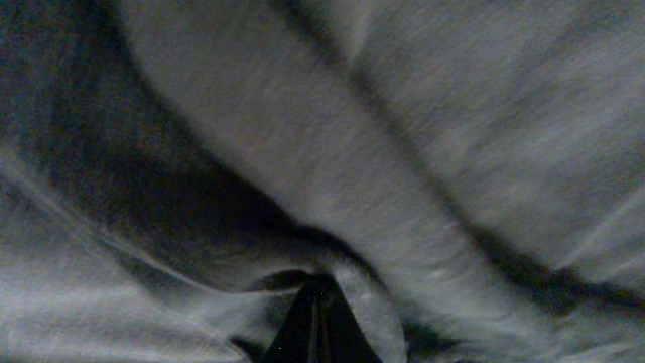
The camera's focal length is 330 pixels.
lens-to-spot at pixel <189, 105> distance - 71 millimeters
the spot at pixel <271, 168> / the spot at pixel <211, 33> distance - 33 millimeters
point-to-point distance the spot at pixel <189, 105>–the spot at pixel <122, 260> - 43 millimeters
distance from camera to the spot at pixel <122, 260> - 82 millimeters
